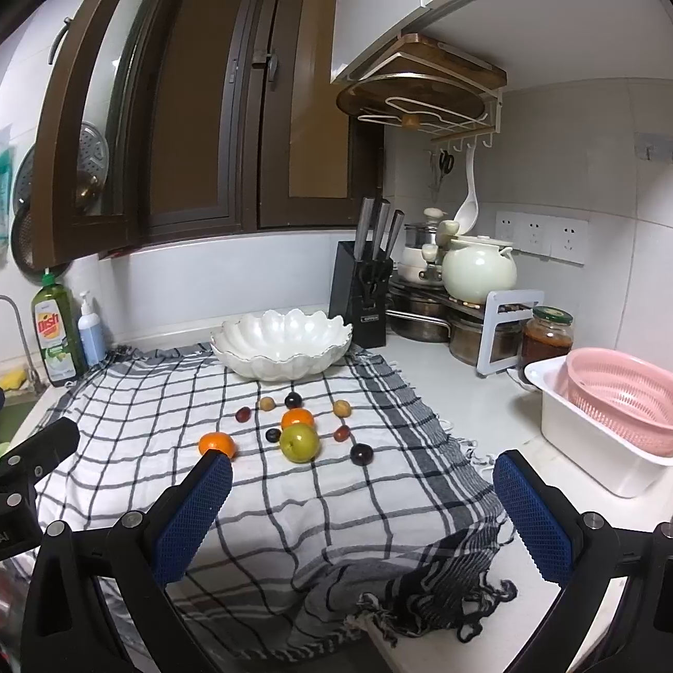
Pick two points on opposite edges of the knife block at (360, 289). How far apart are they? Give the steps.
Real span ≈ 18.4 cm
Edge pixels: (355, 343), (363, 259)
Span in pixels = √((363 - 355)² + (343 - 259)²) = 84 px
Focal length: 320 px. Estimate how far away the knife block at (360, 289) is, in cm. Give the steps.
Distance from the camera = focal length · real span / span in pixels = 320 · 18.4 / 84 = 70.1 cm
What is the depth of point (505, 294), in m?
0.532
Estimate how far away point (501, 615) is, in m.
0.184
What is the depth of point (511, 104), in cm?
53.6
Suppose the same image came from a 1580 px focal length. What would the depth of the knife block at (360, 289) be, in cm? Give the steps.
Distance from the camera = focal length · real span / span in pixels = 1580 · 18.4 / 84 = 346.1 cm
